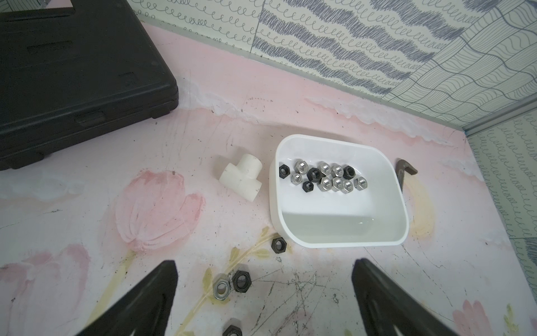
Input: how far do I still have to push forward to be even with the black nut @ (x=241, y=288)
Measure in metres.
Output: 0.095
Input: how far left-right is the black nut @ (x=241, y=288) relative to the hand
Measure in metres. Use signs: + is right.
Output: -0.033
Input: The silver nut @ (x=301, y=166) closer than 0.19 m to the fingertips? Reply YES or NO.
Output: NO
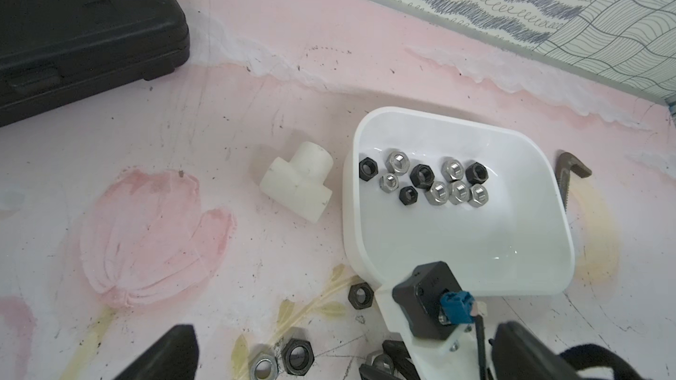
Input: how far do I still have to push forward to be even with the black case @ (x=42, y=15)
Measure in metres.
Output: 0.199
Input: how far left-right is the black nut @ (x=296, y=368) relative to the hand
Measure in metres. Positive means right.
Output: -0.041
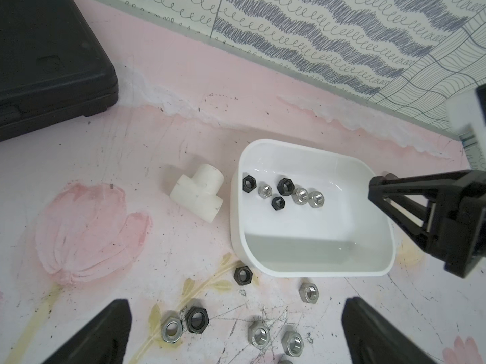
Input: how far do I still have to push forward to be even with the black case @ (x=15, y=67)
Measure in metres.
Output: 0.191
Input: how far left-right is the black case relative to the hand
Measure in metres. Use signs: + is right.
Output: -0.225
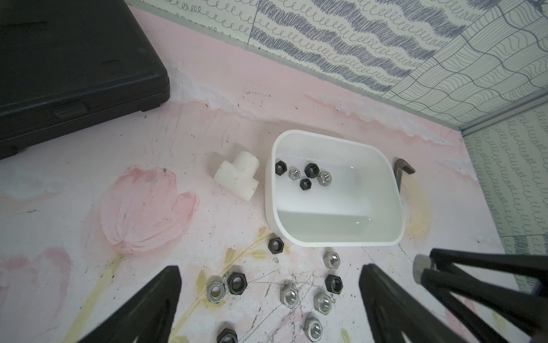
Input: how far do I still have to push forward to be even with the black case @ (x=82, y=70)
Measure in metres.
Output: 0.192
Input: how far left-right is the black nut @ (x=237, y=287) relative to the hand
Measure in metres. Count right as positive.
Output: -0.046
